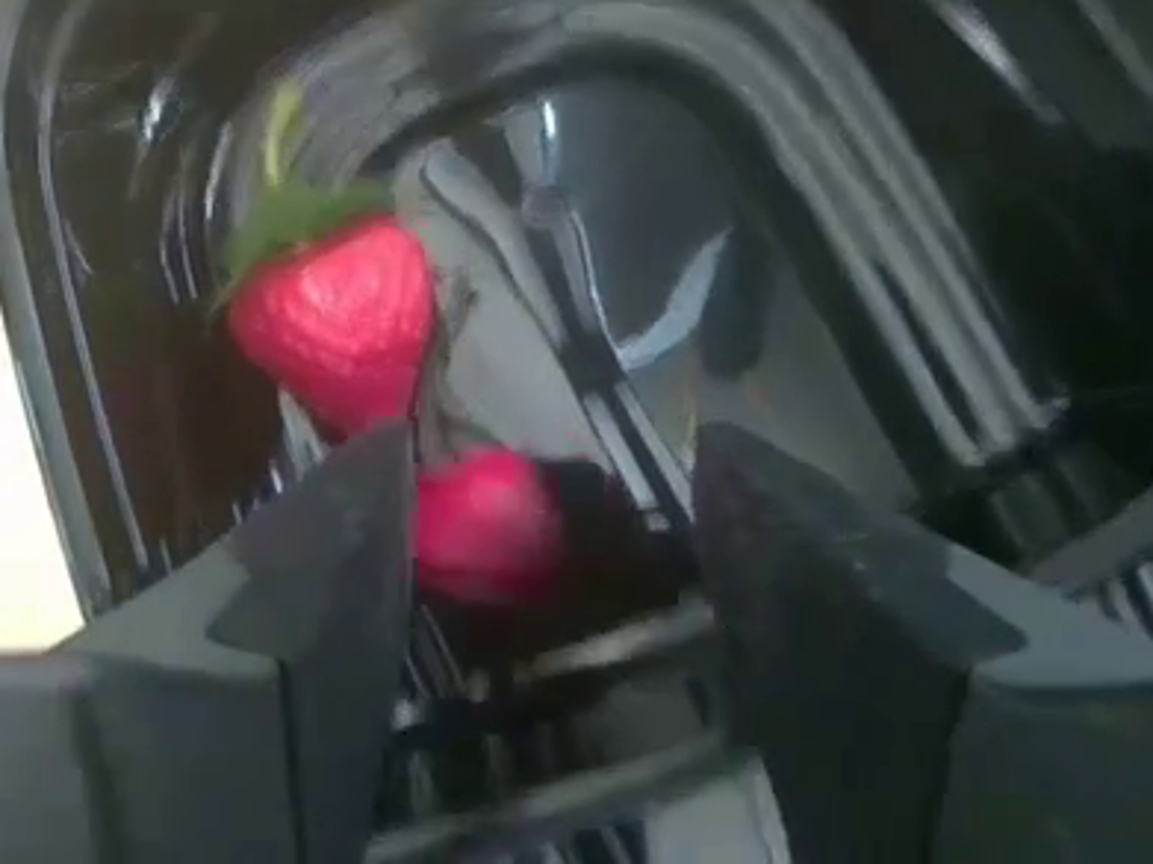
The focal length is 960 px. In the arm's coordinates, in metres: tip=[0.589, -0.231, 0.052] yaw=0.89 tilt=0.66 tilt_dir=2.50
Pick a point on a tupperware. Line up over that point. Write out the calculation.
Tupperware: at (84, 246)
Where the gripper would land: (549, 523)
Gap right in the image ≈ -0.059 m
Gap up in the image ≈ 0.031 m
Image right, in the arm's axes = (cos(yaw), sin(yaw)) = (cos(0.89), sin(0.89)) = (0.629, 0.777)
Image up, in the arm's axes = (-sin(yaw), cos(yaw)) = (-0.777, 0.629)
Move = gap right × image right + gap up × image up = -0.059 × (0.629, 0.777) + 0.031 × (-0.777, 0.629) = (-0.061, -0.026) m
Goal = tip + move = (0.589, -0.231) + (-0.061, -0.026) = (0.528, -0.257) m
Length of the move = √((-0.061)² + (-0.026)²) = 0.066 m
Lined up to begin with (within 0.02 m)? 0.066 ≥ 0.02, so no
